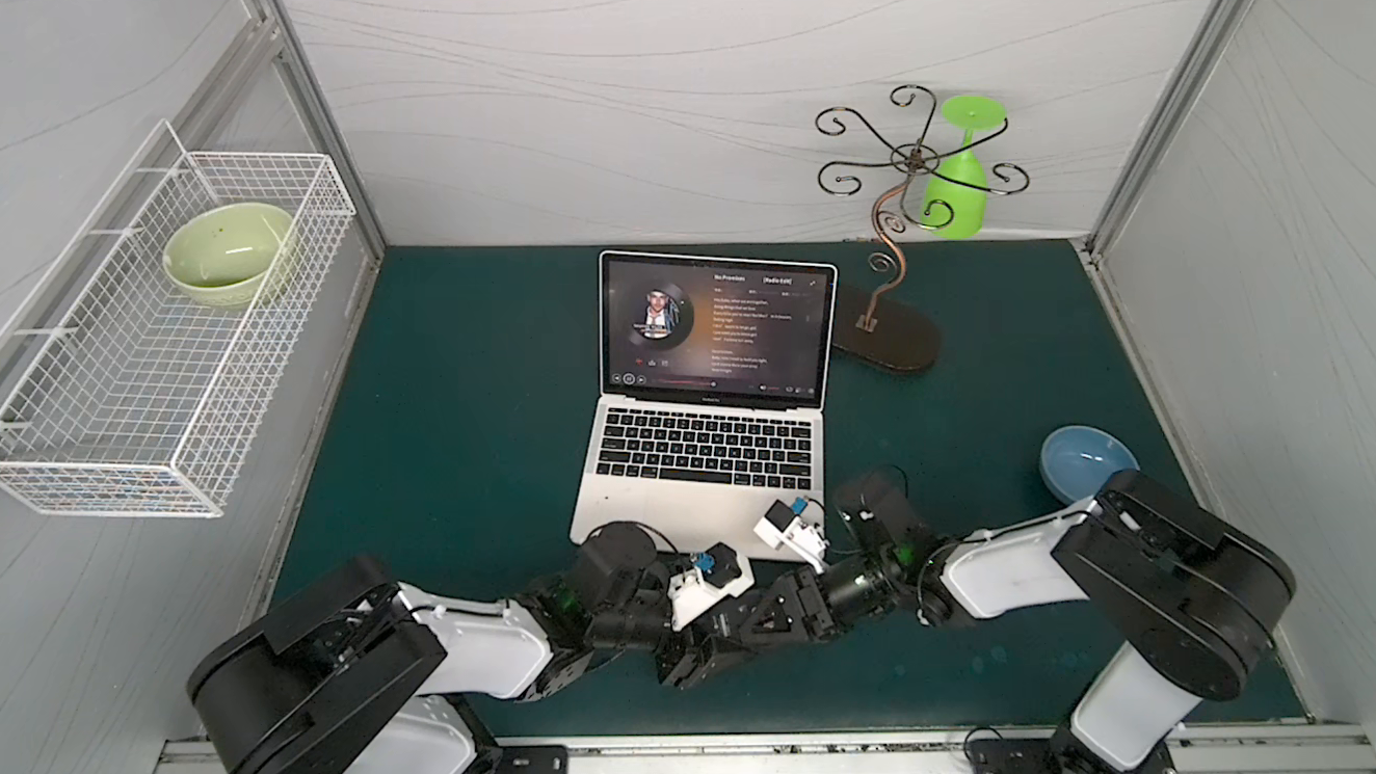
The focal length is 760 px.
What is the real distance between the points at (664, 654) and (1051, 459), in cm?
54.6
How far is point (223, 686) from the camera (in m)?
0.446
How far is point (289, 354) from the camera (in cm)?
70.2
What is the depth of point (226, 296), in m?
0.685
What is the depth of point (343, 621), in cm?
50.5
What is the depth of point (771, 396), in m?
1.021
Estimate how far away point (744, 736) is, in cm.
78.2
